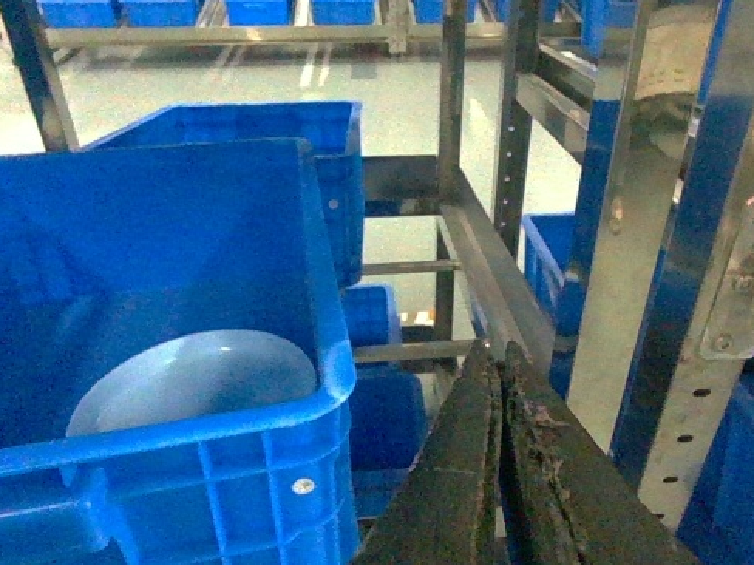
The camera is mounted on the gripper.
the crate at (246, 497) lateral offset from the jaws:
9.7 centimetres to the left
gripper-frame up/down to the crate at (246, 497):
17.8 centimetres down
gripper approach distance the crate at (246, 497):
9.9 centimetres
